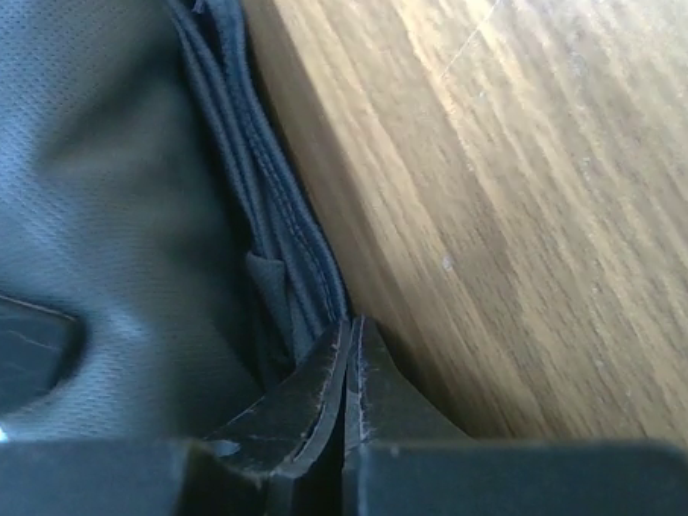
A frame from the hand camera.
Measured in 3D, the distance from the point at (x=151, y=208) to the point at (x=280, y=430) is 7cm.
In this image, the depth of the point at (x=280, y=430) is roughly 8cm.
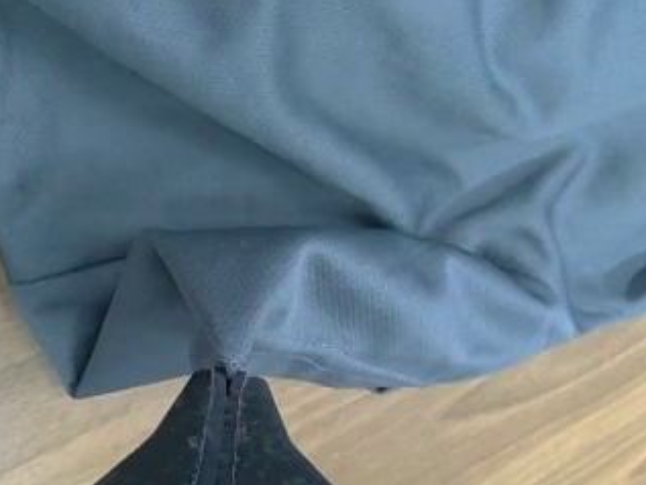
Measured in 3D, the distance from the point at (x=49, y=80) to the point at (x=642, y=361) is 23cm.
In this image, the depth of the point at (x=398, y=92) is roughly 21cm.
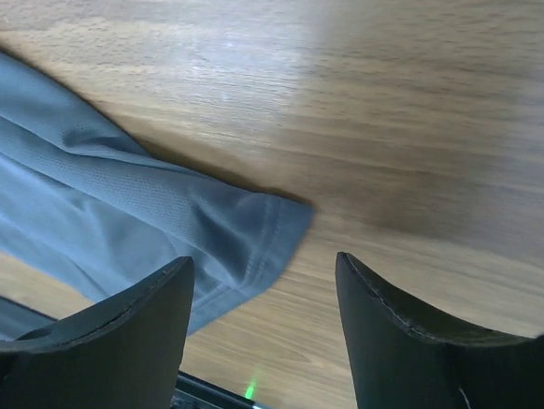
Measured in 3D, the distance from the point at (x=40, y=65) to the point at (x=288, y=362) is 23cm.
In this image, the depth of the point at (x=296, y=111) is roughly 14cm.
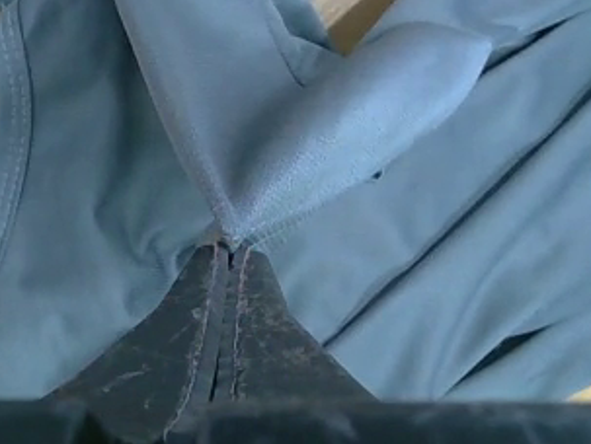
Measured in 3D, the distance from the point at (x=375, y=359) to the point at (x=527, y=37) is 15cm.
In this image, the depth of the point at (x=39, y=14) is roughly 24cm.
